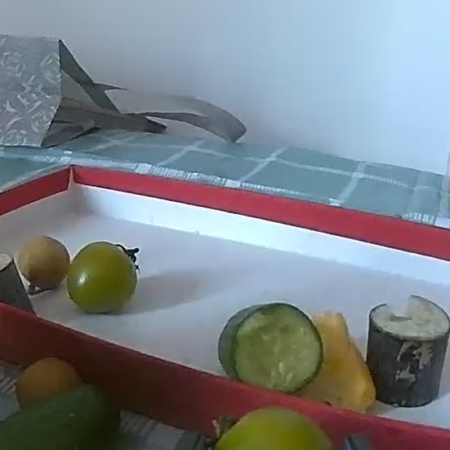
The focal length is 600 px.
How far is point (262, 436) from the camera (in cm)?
13.5
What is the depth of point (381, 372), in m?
0.247
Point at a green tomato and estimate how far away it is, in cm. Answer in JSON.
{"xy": [100, 274], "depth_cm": 28.8}
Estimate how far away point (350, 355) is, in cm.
23.2
